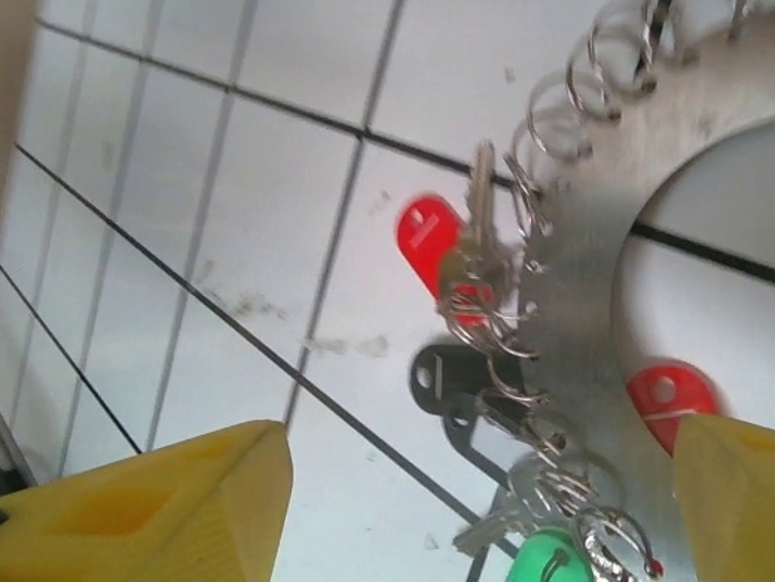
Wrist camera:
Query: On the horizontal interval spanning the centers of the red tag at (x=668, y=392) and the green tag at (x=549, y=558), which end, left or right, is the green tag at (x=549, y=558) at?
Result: left
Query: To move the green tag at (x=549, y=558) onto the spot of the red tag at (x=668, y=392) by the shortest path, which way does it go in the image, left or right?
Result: right
